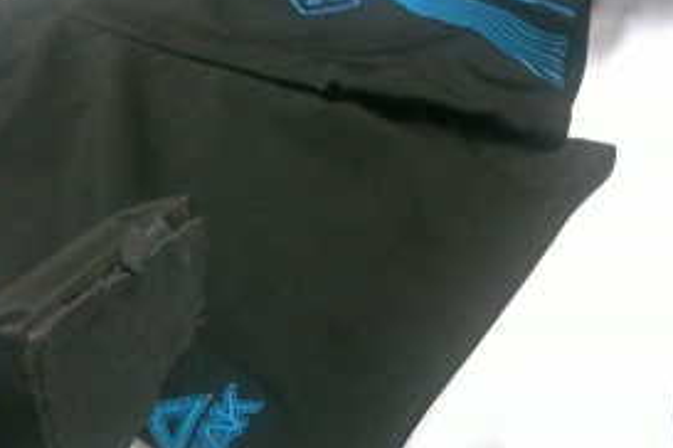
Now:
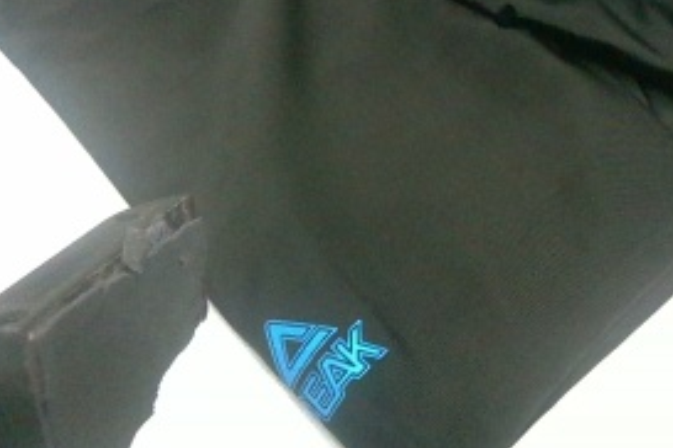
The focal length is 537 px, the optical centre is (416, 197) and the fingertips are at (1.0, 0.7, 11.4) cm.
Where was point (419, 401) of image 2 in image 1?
[298, 442]
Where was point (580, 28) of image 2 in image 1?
[399, 91]
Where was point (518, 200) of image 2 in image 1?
[367, 247]
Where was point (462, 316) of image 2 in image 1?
[329, 357]
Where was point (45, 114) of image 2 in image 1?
out of view
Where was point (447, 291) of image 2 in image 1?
[312, 338]
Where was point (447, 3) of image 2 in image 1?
[279, 89]
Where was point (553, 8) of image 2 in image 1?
[373, 78]
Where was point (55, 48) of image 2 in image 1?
out of view
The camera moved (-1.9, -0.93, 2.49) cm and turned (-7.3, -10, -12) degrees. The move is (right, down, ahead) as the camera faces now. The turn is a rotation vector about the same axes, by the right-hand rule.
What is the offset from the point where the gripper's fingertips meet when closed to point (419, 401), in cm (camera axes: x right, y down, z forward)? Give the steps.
Match in image 1: (298, 442)
Lens distortion: small
Corrected for the turn = (298, 442) rotated by (7.3, 10, 12) degrees = (358, 340)
Parallax in x = 358 - 419 = -61 px
Pixels from centre = 358 - 416 = -58 px
Depth = (focal length * move right - pixels from centre * move ahead) / parallax = (537 * (-1.9) - (-58) * 2.49) / (-61) = (-1020.3 - (-144.42)) / (-61) = -875.88 / (-61) = 14.4 cm
Right of the camera = (x - centre x) * depth / focal length = (419 - 416) * 14.4 / 537 = 0.1 cm
Down from the camera = (y - centre y) * depth / focal length = (401 - 197) * 14.4 / 537 = 5.5 cm
From the fingertips = (right, down, depth) - fingertips = (0.1, 5.5, 14.4) - (1.0, 0.7, 11.4) = (-0.9, 4.8, 3.0) cm
Between the fingers? no
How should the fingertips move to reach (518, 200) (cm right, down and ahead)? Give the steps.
Match in image 1: (367, 247)
Lens distortion: small
Corrected for the turn = (367, 247) rotated by (7.3, 10, 12) degrees = (458, 177)
Parallax in x = 458 - 518 = -60 px
Pixels from centre = 458 - 416 = 42 px
Depth = (focal length * move right - pixels from centre * move ahead) / parallax = (537 * (-1.9) - 42 * 2.49) / (-60) = (-1020.3 - 104.58) / (-60) = -1124.88 / (-60) = 18.7 cm
Right of the camera = (x - centre x) * depth / focal length = (518 - 416) * 18.7 / 537 = 3.6 cm
Down from the camera = (y - centre y) * depth / focal length = (200 - 197) * 18.7 / 537 = 0.1 cm
From the fingertips = (right, down, depth) - fingertips = (3.6, 0.1, 18.7) - (1.0, 0.7, 11.4) = (2.6, -0.6, 7.3) cm
Between the fingers? no
